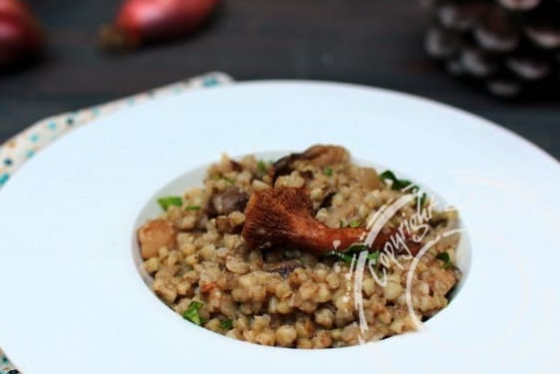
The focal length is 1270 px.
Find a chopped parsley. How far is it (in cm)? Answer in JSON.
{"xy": [402, 185], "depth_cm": 51.8}
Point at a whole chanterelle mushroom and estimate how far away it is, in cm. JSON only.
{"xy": [297, 223], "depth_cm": 46.5}
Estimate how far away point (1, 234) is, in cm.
48.1
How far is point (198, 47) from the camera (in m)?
0.724
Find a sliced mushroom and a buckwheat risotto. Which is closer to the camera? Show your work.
Sliced mushroom: at (311, 156), depth ≈ 51.7 cm
Buckwheat risotto: at (302, 252), depth ≈ 47.0 cm
Depths: 47.0 < 51.7
Closer: buckwheat risotto
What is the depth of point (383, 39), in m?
0.728
